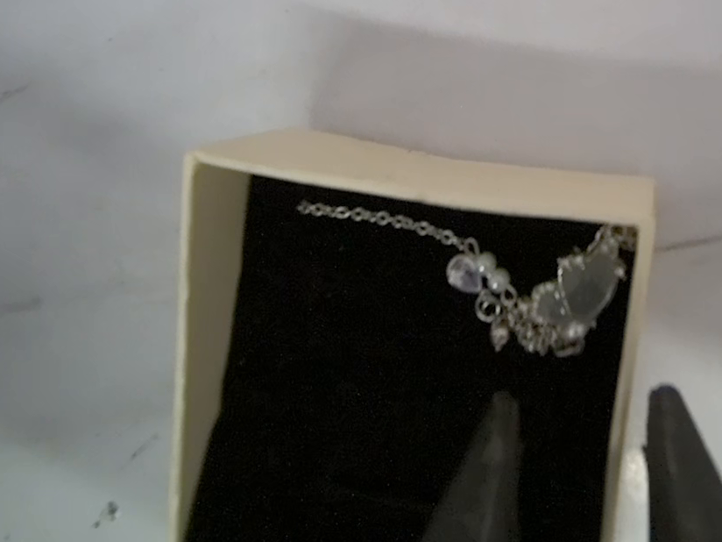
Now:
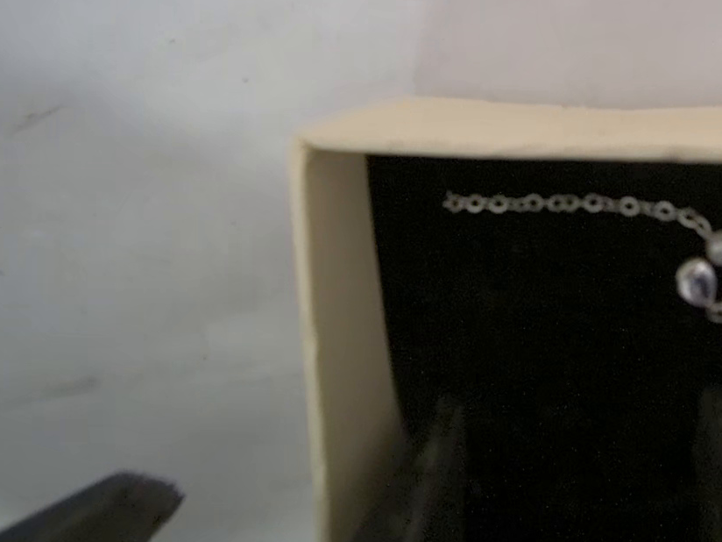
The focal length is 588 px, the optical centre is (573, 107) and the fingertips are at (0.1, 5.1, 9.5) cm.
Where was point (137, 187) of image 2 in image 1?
[79, 150]
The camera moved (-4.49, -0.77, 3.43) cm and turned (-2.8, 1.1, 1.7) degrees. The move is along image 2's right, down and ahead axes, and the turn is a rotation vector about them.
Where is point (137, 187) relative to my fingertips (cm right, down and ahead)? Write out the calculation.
Same point in image 1: (79, 150)
Lens distortion: small
Corrected for the turn = (79, 150) rotated by (2.8, -1.1, -1.7) degrees = (62, 137)
Shift in x = 62 - 137 = -75 px
Pixels from centre = 62 - 573 = -511 px
Depth = (focal length × move right - pixels from centre × move ahead) / shift = (588 × (-4.49) - (-511) × 3.43) / (-75) = (-2640.12 - (-1752.73)) / (-75) = -887.39 / (-75) = 11.8 cm
Right of the camera = (x - centre x) × depth / focal length = (137 - 573) × 11.8 / 588 = -8.7 cm
Down from the camera = (y - centre y) × depth / focal length = (187 - 107) × 11.8 / 588 = 1.6 cm
From the fingertips = (right, down, depth) - fingertips = (-8.7, 1.6, 11.8) - (0.1, 5.1, 9.5) = (-8.8, -3.5, 2.3) cm
Would closing now pinch that exact spot? no
